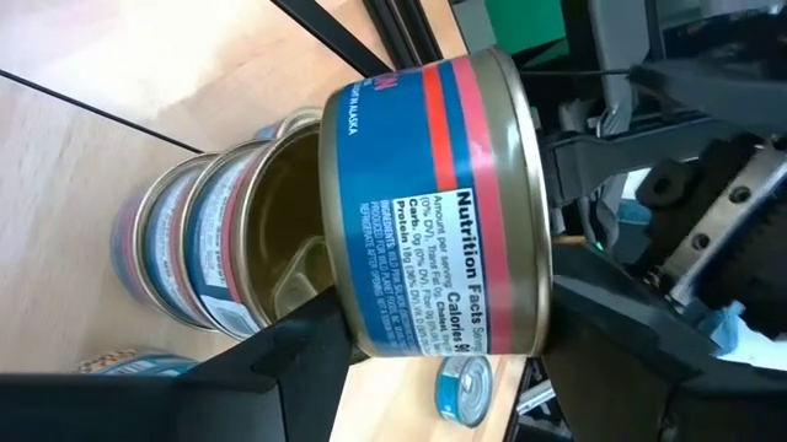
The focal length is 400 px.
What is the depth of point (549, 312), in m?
0.084
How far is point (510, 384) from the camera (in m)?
0.656
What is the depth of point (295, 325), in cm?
7.3
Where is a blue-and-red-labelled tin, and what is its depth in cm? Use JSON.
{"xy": [435, 213], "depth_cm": 8.1}
